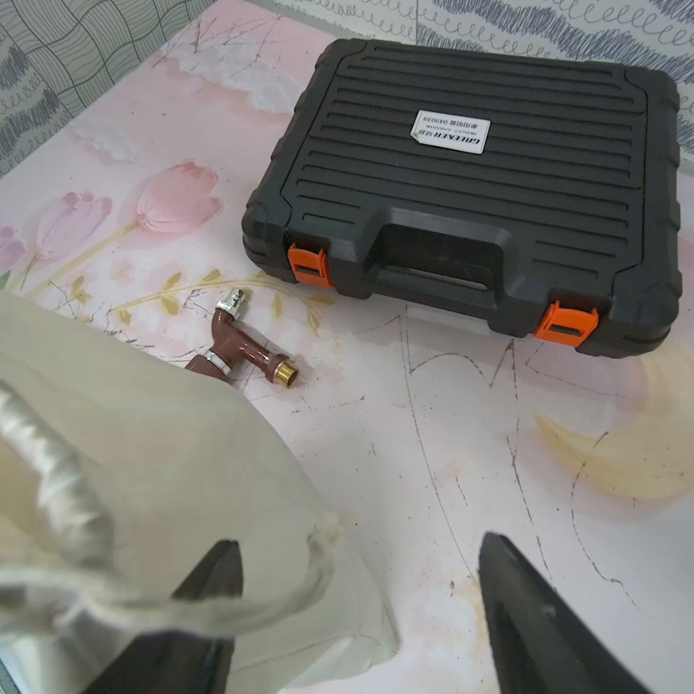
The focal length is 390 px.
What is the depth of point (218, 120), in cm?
52.7
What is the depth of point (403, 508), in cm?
31.9
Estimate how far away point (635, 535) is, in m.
0.296
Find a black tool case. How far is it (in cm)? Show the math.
Pixel: (526, 235)
Opposite edges: (271, 160), (678, 220)
Apparent span = √((678 - 271)² + (220 - 160)²) = 411 px
True span ≈ 35.4 cm
Depth = focal length · true span / apparent span = 390 · 35.4 / 411 = 33.6 cm
